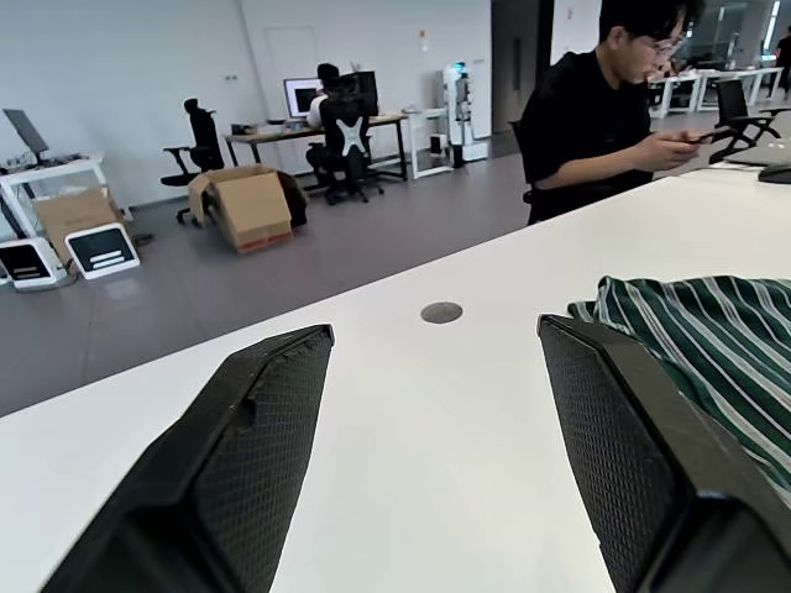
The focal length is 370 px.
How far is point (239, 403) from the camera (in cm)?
6.1
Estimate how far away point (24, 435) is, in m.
0.361
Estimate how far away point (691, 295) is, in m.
0.391
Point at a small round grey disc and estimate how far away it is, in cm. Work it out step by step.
Pixel: (441, 311)
Edges: (419, 315), (462, 310)
Span in pixels = √((462 - 419)² + (315 - 310)²) = 43 px
Actual span ≈ 5.5 cm
Distance = focal length × actual span / span in pixels = 370 × 5.5 / 43 = 47.3 cm
